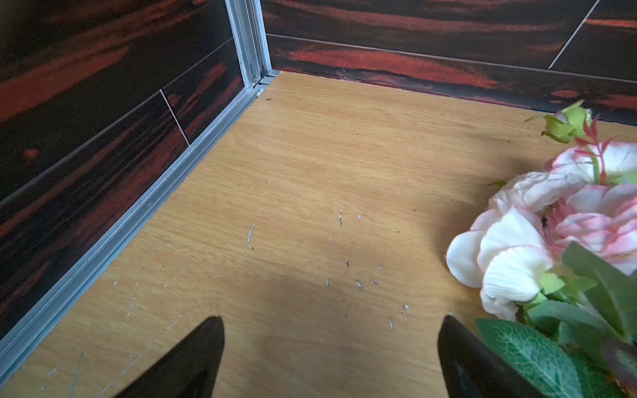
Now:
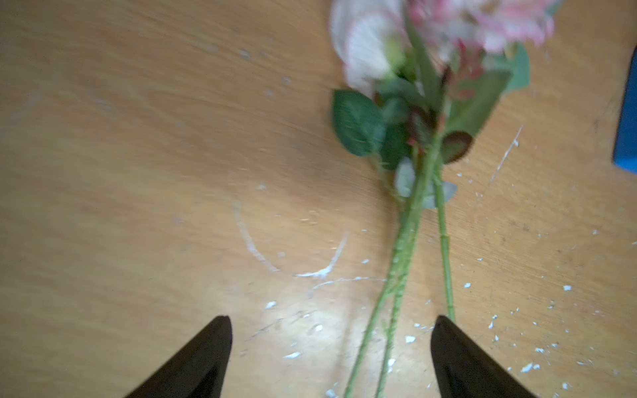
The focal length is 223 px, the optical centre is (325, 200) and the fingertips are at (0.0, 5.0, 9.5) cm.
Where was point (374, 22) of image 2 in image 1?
[517, 255]
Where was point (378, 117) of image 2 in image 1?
[556, 354]
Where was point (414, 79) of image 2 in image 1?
[577, 302]
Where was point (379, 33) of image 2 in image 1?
[524, 263]
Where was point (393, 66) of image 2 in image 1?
[542, 290]
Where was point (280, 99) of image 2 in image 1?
[405, 332]
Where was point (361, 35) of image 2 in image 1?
[502, 265]
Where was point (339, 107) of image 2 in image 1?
[499, 344]
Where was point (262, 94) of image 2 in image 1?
[382, 326]
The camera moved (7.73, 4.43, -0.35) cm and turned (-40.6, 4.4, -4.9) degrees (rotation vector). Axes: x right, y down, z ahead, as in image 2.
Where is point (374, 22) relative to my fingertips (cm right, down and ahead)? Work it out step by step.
In image 1: (517, 255)
Lens distortion: small
Corrected for the turn = (517, 255) rotated by (40.6, -4.4, 4.9) degrees = (501, 106)
Parallax in x = 501 - 374 = 127 px
Pixels from centre = 501 - 325 = 176 px
Depth = (focal length * move right - pixels from centre * move ahead) / parallax = (223 * 7.73 - 176 * (-0.35)) / 127 = (1723.79 - (-61.6)) / 127 = 1785.39 / 127 = 14.1 cm
Right of the camera ~ 3.1 cm
Down from the camera ~ -10.6 cm
From the fingertips = (right, down, depth) - fingertips = (3.1, -10.6, 14.1) - (0.0, 5.0, 9.5) = (3.1, -15.6, 4.6) cm
If I closed now, would that point be between the fingertips? no
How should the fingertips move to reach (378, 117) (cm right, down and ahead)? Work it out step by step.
In image 1: (556, 354)
Lens distortion: small
Corrected for the turn = (556, 354) rotated by (40.6, -4.4, 4.9) degrees = (481, 187)
Parallax in x = 481 - 378 = 103 px
Pixels from centre = 481 - 325 = 156 px
Depth = (focal length * move right - pixels from centre * move ahead) / parallax = (223 * 7.73 - 156 * (-0.35)) / 103 = (1723.79 - (-54.6)) / 103 = 1778.39 / 103 = 17.3 cm
Right of the camera ~ 4.1 cm
Down from the camera ~ -6.0 cm
From the fingertips = (right, down, depth) - fingertips = (4.1, -6.0, 17.3) - (0.0, 5.0, 9.5) = (4.1, -11.0, 7.8) cm
If I closed now, would that point be between the fingertips? no
